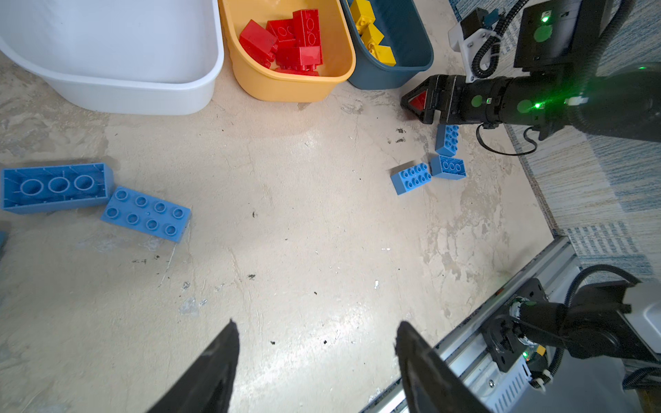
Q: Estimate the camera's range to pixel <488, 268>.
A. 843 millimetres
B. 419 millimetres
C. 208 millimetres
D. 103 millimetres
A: B
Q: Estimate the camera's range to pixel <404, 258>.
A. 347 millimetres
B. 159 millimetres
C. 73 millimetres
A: A
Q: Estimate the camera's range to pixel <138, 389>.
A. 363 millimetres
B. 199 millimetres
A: B
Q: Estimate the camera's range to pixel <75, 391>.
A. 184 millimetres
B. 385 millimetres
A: A
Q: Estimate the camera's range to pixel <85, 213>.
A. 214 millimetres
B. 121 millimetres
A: A
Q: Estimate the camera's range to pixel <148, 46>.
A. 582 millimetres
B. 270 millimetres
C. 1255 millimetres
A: B
